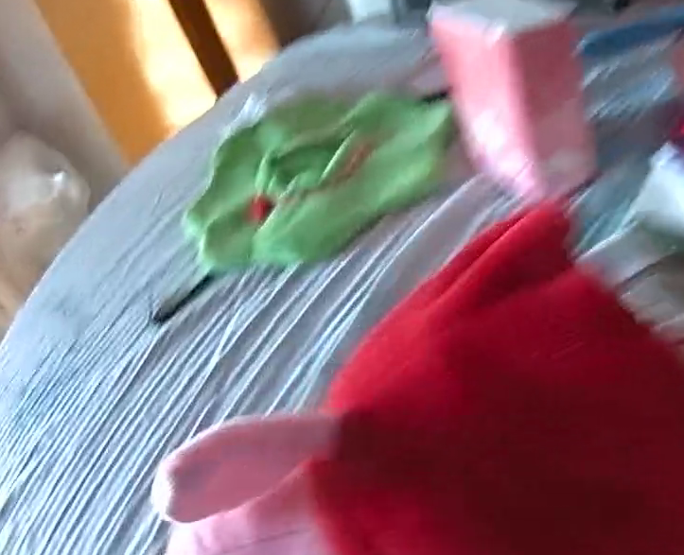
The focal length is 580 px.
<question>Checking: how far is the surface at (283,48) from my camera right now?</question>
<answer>83.0cm.</answer>
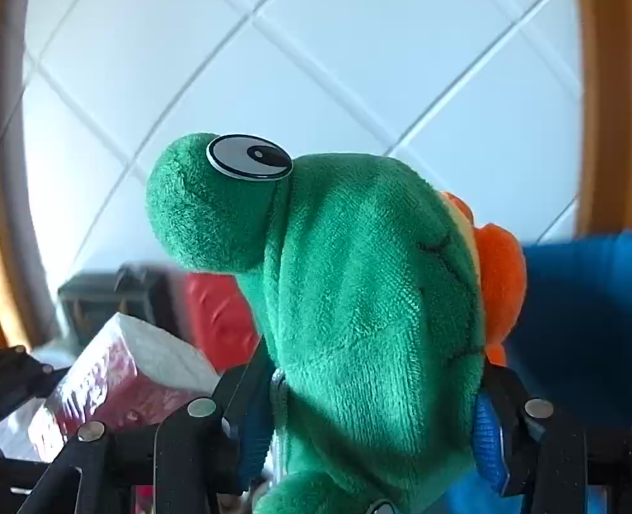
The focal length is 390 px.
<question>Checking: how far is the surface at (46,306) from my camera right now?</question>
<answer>97.4cm.</answer>
